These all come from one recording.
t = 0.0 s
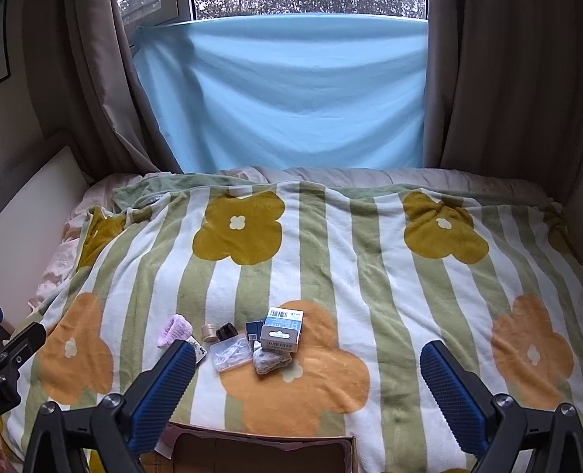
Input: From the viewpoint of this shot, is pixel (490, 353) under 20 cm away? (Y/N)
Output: N.
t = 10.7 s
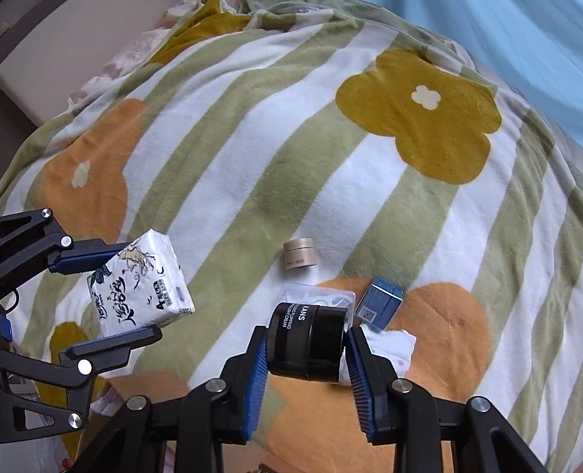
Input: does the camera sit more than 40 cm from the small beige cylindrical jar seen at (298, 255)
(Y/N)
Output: N.
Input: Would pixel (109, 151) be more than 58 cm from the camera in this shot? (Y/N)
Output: N.
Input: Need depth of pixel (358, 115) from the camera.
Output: 33.0 cm.
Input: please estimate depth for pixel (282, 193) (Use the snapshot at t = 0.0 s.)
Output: 74.9 cm.
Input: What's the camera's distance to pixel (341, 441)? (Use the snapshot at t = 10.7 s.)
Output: 21.7 cm.
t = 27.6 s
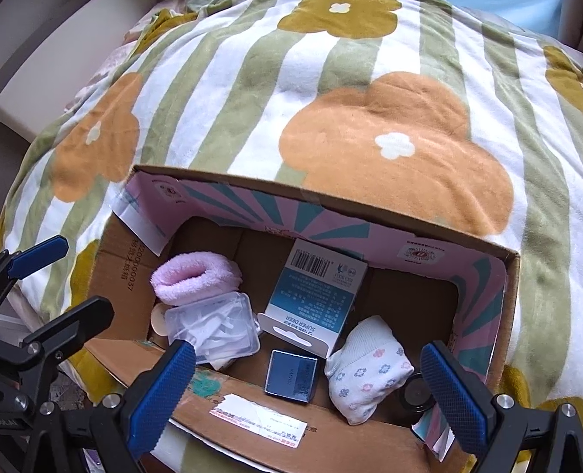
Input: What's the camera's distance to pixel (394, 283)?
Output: 20.9 cm.
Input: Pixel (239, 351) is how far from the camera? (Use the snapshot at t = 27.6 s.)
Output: 20.9 cm.
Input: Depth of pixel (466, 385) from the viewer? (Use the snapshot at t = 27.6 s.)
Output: 6.5 cm.
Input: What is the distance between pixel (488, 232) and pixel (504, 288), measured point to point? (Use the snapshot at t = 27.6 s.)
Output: 9.9 cm.
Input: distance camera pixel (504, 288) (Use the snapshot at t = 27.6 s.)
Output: 11.7 cm.
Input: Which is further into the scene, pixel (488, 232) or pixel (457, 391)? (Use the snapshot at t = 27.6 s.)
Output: Pixel (488, 232).
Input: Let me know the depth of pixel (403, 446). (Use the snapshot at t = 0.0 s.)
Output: 29.0 cm.
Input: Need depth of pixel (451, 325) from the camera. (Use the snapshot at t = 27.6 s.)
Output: 18.2 cm.
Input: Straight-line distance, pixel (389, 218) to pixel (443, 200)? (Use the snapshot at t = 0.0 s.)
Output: 19.4 cm.
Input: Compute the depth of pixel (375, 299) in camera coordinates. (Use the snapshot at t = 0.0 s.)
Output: 50.8 cm.
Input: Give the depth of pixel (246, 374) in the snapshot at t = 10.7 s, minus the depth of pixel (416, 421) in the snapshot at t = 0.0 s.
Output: -23.8 cm.
